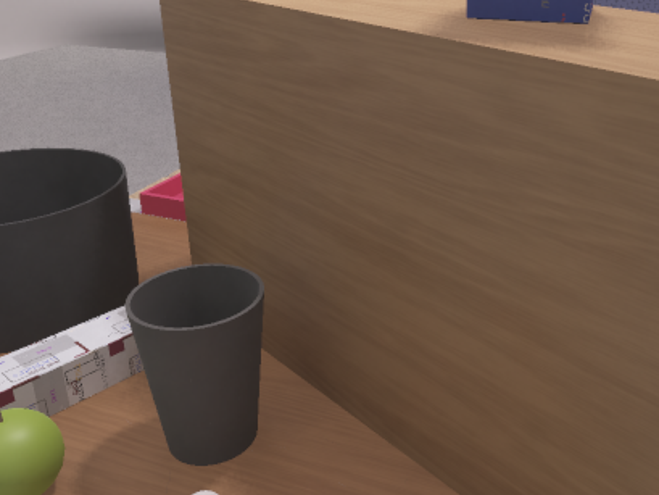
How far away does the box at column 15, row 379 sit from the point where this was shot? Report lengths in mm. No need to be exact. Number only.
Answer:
573
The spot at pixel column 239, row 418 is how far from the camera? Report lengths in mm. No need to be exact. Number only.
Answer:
523
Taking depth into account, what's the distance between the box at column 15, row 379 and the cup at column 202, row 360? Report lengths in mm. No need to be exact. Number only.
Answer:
168
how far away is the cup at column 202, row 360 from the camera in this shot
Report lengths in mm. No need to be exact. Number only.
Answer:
485
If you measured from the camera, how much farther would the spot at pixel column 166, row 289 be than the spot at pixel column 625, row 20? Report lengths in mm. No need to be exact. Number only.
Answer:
120
